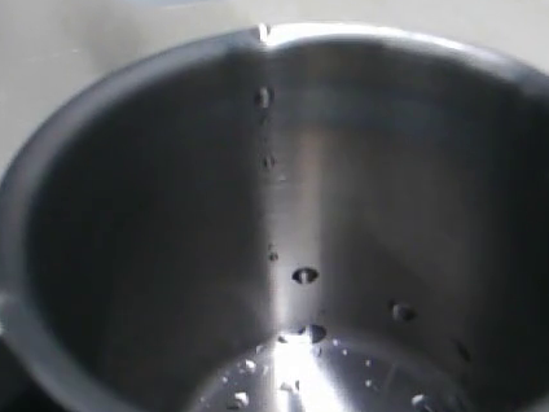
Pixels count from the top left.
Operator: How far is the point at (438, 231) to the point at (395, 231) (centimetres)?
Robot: About 0.8 cm.
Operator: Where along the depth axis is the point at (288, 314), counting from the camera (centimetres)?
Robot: About 13.4 cm.
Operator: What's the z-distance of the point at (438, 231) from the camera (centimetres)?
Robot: About 11.8 cm.
